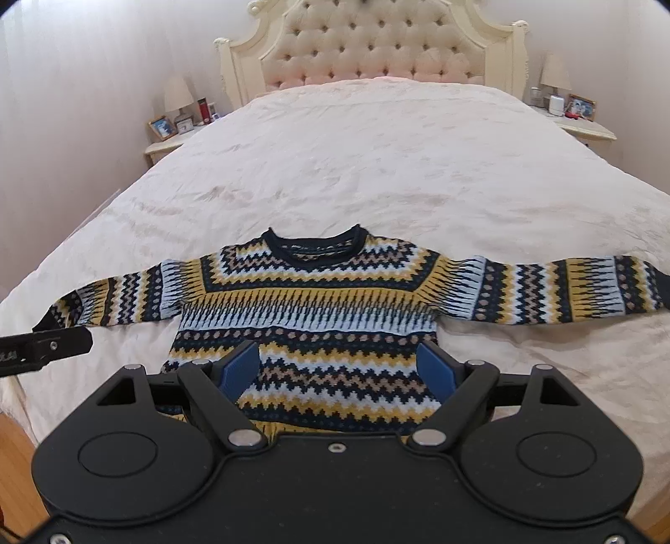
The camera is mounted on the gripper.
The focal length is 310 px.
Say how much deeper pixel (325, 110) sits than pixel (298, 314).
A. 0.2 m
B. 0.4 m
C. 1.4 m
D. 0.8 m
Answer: D
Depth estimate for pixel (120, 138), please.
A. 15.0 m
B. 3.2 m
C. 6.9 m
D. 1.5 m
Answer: D
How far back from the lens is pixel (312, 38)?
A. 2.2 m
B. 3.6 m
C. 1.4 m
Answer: C
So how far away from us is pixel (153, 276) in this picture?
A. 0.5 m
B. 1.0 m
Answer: A
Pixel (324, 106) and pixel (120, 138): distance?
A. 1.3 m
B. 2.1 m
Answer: A
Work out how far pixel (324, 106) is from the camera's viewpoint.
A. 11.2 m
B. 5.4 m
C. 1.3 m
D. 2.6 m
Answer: C
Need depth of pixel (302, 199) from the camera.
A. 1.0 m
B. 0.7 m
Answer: B
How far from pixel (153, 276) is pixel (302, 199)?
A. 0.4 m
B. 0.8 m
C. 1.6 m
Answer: A
